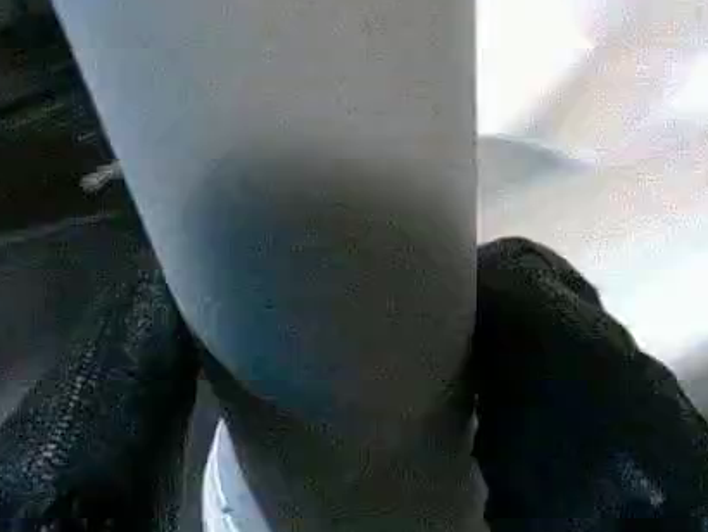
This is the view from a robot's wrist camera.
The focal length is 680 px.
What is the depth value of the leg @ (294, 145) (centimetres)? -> about 6.2cm
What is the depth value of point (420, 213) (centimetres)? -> about 7.1cm
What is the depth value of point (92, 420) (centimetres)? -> about 6.9cm
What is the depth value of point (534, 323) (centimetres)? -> about 8.5cm
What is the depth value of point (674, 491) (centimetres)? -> about 6.6cm
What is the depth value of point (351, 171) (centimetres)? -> about 6.5cm
